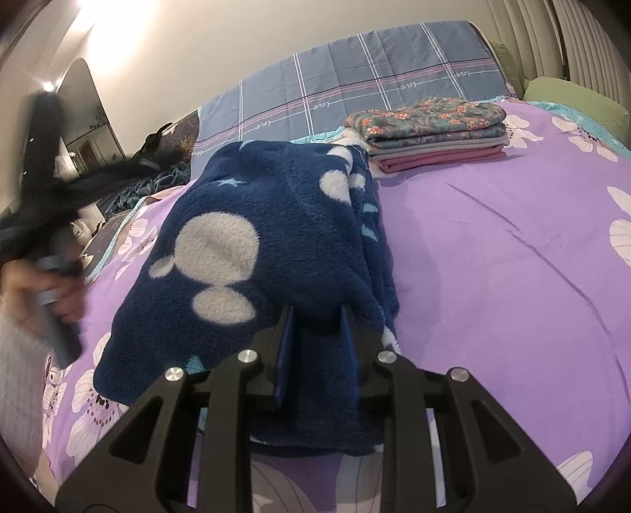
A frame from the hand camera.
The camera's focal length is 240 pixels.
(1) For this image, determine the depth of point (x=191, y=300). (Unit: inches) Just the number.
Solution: 4.4
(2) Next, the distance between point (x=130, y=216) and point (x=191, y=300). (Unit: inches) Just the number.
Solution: 35.1
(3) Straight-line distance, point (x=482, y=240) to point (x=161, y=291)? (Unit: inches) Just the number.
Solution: 8.2
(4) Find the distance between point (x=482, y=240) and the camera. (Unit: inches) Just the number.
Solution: 5.7
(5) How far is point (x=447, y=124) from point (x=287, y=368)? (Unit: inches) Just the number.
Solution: 11.9
